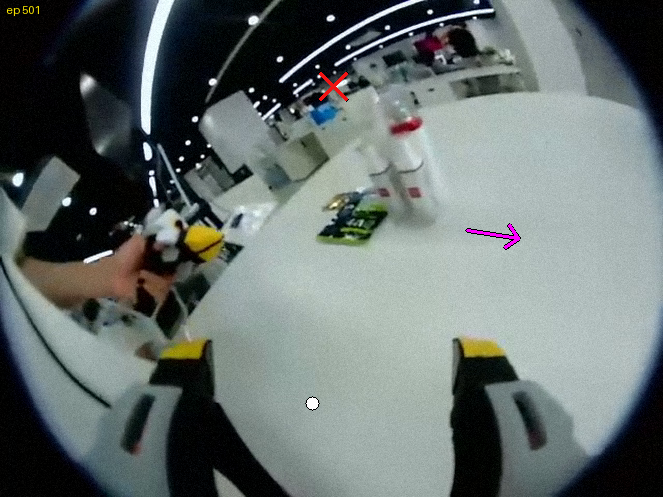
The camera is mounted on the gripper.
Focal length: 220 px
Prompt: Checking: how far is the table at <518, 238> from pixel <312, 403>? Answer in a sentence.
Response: I get 10.6 in.

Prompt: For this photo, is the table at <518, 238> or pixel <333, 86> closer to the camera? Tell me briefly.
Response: The table at <518, 238>.

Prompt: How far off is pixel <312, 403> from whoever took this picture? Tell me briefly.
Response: Roughly 6.6 in.

